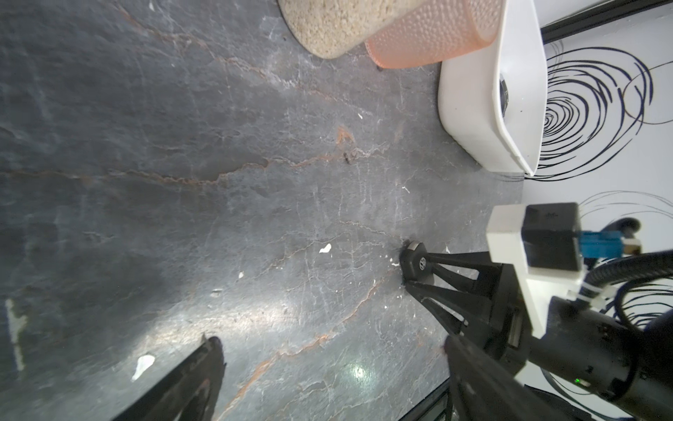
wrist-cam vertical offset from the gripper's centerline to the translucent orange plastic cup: up 11.7 centimeters
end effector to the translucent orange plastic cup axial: 11.3 centimeters
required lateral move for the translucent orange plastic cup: right
